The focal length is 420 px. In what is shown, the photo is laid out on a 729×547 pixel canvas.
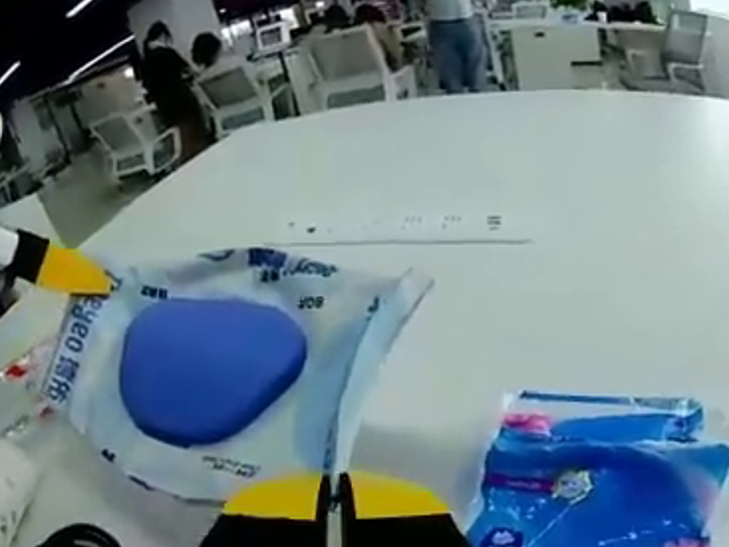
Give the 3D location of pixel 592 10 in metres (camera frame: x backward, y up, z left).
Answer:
(-2.436, 2.026, -1.829)

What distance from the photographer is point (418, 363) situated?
0.271m

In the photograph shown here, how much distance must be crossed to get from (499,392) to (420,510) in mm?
169

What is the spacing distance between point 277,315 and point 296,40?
354.0 centimetres

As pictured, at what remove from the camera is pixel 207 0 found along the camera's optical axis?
14.555ft

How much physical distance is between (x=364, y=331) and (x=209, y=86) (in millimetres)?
2966

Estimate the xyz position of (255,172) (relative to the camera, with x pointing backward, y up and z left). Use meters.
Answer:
(-0.700, 0.178, 0.188)

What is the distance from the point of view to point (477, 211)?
1.359 ft

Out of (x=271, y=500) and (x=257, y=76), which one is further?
(x=257, y=76)

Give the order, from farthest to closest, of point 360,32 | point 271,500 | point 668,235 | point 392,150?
point 360,32 > point 392,150 > point 668,235 > point 271,500

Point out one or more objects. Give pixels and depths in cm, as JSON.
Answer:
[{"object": "tissue packet", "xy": [598, 486], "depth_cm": 15.3}]

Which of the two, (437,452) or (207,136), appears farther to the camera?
(207,136)

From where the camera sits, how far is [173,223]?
0.596 metres

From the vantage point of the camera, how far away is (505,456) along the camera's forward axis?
0.547ft

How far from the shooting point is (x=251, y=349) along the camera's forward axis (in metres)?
0.173

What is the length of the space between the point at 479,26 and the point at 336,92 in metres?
1.033

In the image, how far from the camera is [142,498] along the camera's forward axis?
0.701 feet

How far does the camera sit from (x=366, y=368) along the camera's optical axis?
14.7cm
